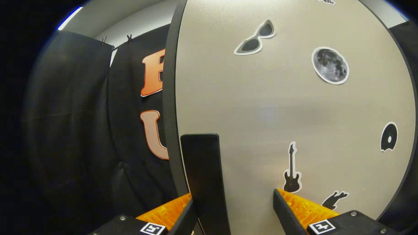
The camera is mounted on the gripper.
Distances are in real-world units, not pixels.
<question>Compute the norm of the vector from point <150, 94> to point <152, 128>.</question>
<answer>Close to 24.6 cm.</answer>
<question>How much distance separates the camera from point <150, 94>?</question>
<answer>Close to 89.5 cm.</answer>
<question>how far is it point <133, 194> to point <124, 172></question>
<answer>My estimate is 18.9 cm.</answer>
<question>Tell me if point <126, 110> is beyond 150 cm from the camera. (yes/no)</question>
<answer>no</answer>
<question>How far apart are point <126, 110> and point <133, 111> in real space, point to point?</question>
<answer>Roughly 6.8 cm.</answer>
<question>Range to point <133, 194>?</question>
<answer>It's 85.1 cm away.</answer>
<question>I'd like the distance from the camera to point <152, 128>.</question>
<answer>Around 88.4 cm.</answer>
